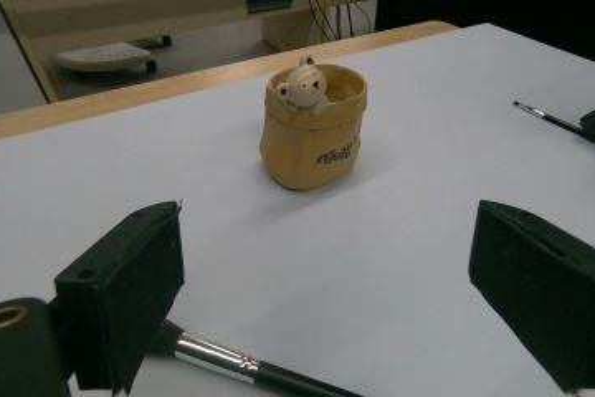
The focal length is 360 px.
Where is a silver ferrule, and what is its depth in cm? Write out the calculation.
Position in the image: (197, 351)
Edge pixels: (177, 343), (254, 371)
Apparent size = sqrt((254 - 177)**2 + (371 - 343)**2) = 82 px
Actual size ~ 4.6 cm
Distance = focal length * actual size / apparent size = 360 * 4.6 / 82 = 20.2 cm
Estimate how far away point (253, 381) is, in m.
0.186
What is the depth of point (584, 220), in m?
0.281
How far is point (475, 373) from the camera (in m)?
0.196
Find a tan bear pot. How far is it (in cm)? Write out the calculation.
Position in the image: (309, 143)
Edge pixels: (265, 122), (359, 132)
Apparent size = sqrt((359 - 265)**2 + (132 - 122)**2) = 95 px
Actual size ~ 7.4 cm
Distance = focal length * actual size / apparent size = 360 * 7.4 / 95 = 28.0 cm
